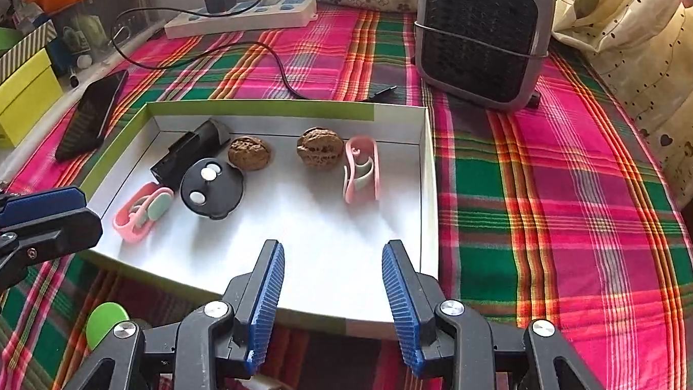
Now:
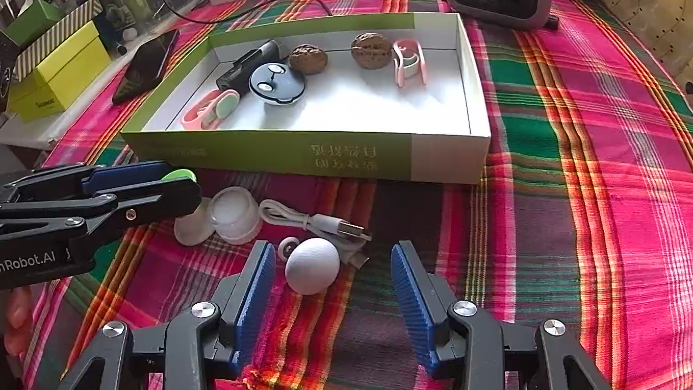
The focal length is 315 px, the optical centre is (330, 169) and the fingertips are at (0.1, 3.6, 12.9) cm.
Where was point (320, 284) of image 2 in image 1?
out of view
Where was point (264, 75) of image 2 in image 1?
[198, 180]
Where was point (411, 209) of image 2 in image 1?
[343, 373]
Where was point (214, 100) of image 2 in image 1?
[148, 198]
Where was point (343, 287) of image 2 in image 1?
out of view
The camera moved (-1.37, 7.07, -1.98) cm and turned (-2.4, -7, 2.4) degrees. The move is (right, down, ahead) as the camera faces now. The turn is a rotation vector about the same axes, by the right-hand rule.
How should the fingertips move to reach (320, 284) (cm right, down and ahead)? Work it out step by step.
Same point in image 1: out of view, so can't triangulate
Estimated depth ≈ 12.5 cm
Right of the camera ≈ -0.4 cm
Down from the camera ≈ 4.8 cm
From the fingertips = (right, down, depth) - fingertips = (-0.4, 4.8, 12.5) - (0.1, 3.6, 12.9) = (-0.5, 1.2, -0.4) cm
Would closing now pinch that exact spot? yes
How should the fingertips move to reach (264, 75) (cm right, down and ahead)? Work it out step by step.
Same point in image 1: (198, 180)
Lens distortion: small
Corrected for the turn = (198, 180) rotated by (2.4, 7, -2.4) degrees = (242, 171)
Shift in y = 171 - 75 = 96 px
Pixels from centre = 171 - 169 = 2 px
Depth = (focal length * move down - pixels from centre * move ahead) / shift = (315 * 7.07 - 2 * (-1.98)) / 96 = (2227.05 - (-3.96)) / 96 = 2231.01 / 96 = 23.2 cm
Right of the camera ≈ -5.1 cm
Down from the camera ≈ -7.3 cm
From the fingertips = (right, down, depth) - fingertips = (-5.1, -7.3, 23.2) - (0.1, 3.6, 12.9) = (-5.2, -10.9, 10.3) cm
Would closing now pinch that exact spot? no
